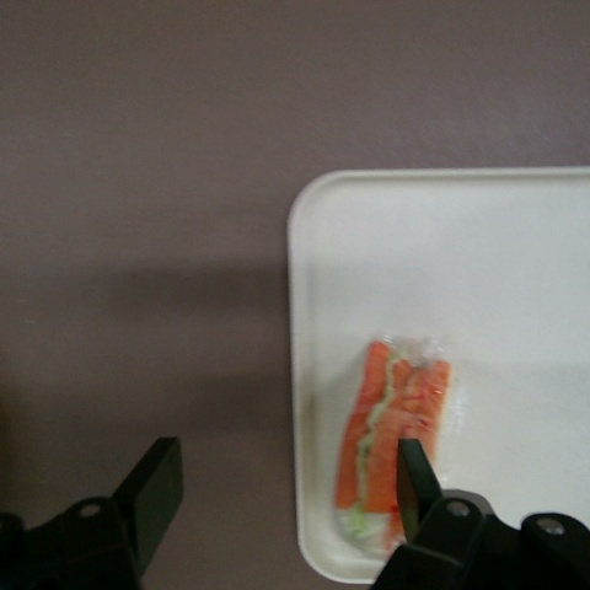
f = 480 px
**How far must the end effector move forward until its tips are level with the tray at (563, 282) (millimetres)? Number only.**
128

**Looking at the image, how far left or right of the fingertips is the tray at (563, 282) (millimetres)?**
right: 154

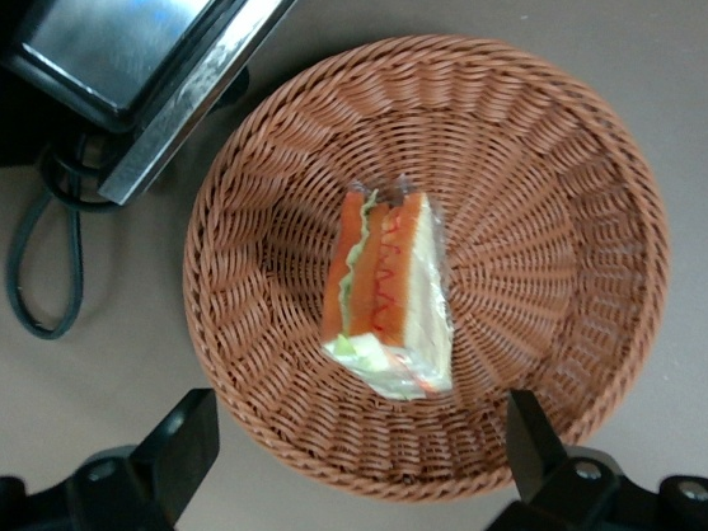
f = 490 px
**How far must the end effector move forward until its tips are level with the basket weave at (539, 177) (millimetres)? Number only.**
174

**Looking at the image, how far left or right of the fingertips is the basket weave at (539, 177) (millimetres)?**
right: 103

